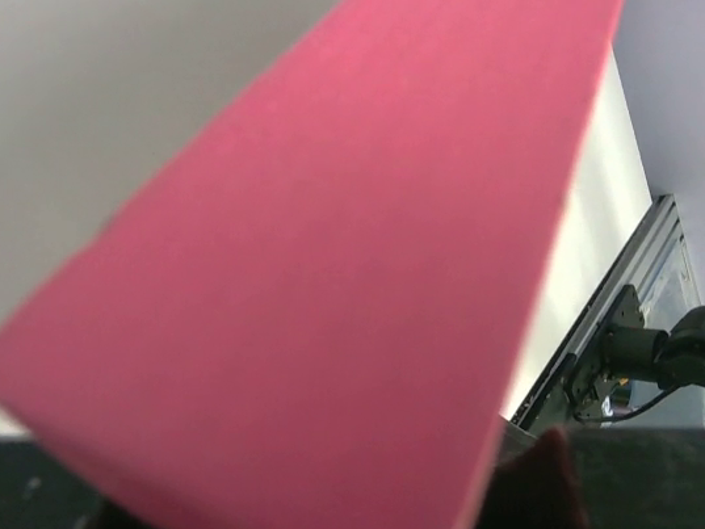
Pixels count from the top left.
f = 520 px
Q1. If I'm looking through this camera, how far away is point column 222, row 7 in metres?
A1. About 0.318 m.

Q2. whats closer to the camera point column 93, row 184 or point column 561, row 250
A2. Point column 93, row 184.

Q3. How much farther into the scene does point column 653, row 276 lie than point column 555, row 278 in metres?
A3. About 0.157 m.

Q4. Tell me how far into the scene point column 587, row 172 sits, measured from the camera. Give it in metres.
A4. About 0.604 m.

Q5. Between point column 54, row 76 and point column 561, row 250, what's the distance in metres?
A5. About 0.491 m.

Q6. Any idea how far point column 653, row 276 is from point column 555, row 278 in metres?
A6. About 0.258 m.

